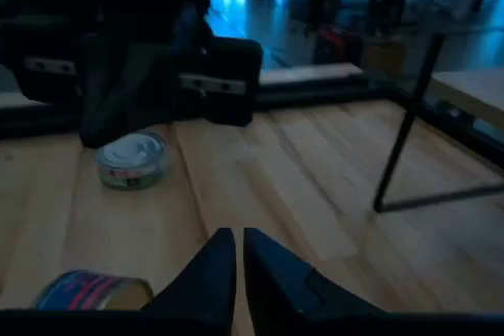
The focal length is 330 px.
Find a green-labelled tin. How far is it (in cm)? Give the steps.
Position in the image: (131, 160)
Edge pixels: (98, 170), (163, 154)
Apparent size = sqrt((163 - 98)^2 + (170 - 154)^2) = 67 px
Actual size: about 7.6 cm
Depth = focal length * actual size / apparent size = 330 * 7.6 / 67 = 37.4 cm
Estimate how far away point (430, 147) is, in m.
0.459
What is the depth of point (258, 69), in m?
0.229
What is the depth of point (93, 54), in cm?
22.0
